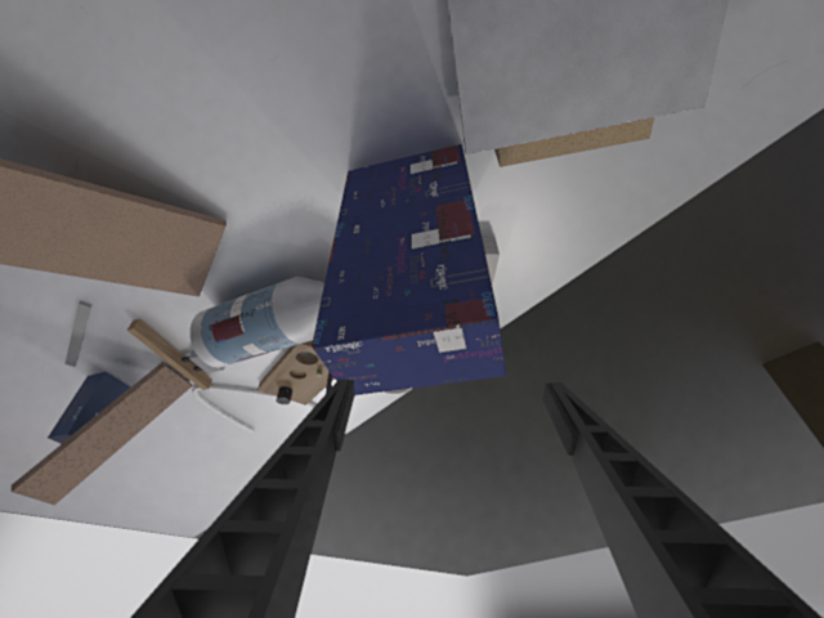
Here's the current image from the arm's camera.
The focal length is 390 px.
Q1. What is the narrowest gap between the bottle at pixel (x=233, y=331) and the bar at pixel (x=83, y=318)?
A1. Around 13.1 centimeters.

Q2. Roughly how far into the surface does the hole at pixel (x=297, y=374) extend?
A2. Around 0.6 centimeters.

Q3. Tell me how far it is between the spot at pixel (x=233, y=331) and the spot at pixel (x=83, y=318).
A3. Around 21.4 centimeters.

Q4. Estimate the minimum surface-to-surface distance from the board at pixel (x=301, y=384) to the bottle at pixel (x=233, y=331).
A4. Around 3.5 centimeters.

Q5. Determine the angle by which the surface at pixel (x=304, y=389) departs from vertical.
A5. Around 90 degrees.

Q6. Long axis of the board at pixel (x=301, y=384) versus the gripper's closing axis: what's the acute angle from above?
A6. Around 52 degrees.

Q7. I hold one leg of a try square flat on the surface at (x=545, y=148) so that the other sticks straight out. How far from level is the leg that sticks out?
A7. Around 90 degrees.

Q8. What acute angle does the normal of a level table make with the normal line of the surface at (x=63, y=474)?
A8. Around 45 degrees.

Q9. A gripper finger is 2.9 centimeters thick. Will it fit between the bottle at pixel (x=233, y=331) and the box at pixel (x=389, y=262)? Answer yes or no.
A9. Yes.

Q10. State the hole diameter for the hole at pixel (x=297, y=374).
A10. Around 2.3 centimeters.

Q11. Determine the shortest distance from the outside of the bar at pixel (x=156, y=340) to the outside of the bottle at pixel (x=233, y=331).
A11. Around 9.5 centimeters.

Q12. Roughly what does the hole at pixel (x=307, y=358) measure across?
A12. Around 2.9 centimeters.

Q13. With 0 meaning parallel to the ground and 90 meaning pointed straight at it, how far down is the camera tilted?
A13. Around 43 degrees.

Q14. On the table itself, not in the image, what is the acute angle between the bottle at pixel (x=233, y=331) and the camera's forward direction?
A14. Around 67 degrees.

